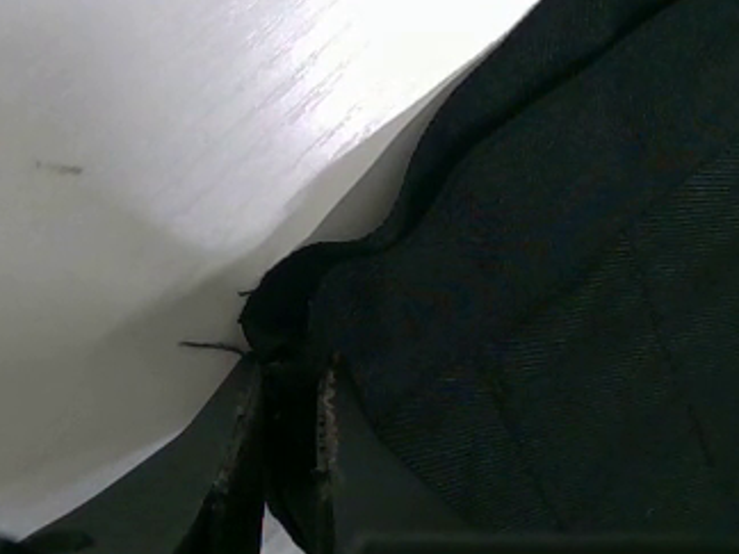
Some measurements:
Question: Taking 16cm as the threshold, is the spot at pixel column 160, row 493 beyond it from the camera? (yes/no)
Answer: no

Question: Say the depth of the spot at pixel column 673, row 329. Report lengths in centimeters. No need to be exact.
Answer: About 21cm.

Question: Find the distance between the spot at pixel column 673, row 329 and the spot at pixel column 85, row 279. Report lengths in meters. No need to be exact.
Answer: Straight line: 0.14m.

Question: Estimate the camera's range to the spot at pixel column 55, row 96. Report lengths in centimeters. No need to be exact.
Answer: The camera is 12cm from the spot at pixel column 55, row 96.

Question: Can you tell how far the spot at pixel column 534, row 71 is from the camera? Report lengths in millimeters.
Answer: Its depth is about 161mm.

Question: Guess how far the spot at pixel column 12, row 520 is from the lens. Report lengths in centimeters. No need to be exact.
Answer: That's 13cm.

